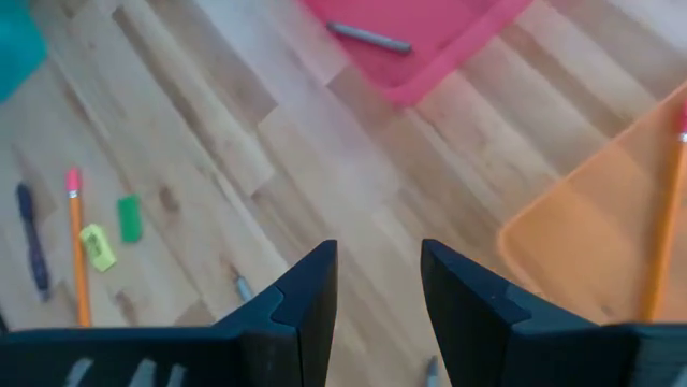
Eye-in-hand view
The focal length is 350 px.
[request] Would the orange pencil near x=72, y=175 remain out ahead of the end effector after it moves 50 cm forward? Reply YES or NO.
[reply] NO
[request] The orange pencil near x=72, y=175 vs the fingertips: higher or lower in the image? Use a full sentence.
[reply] The orange pencil near x=72, y=175 is higher in the image.
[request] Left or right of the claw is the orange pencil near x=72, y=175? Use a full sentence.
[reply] The orange pencil near x=72, y=175 lies to the gripper's left.
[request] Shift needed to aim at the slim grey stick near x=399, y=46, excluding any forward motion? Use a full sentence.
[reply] The gripper is lined up with the slim grey stick near x=399, y=46 once it moves 3.2 cm right and 7.0 cm up.
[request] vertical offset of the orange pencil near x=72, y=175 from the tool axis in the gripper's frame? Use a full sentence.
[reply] The gripper's vertical error to the orange pencil near x=72, y=175, expressed in its own frame, is 5.9 cm down.
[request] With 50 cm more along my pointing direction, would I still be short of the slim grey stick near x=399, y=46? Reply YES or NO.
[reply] NO
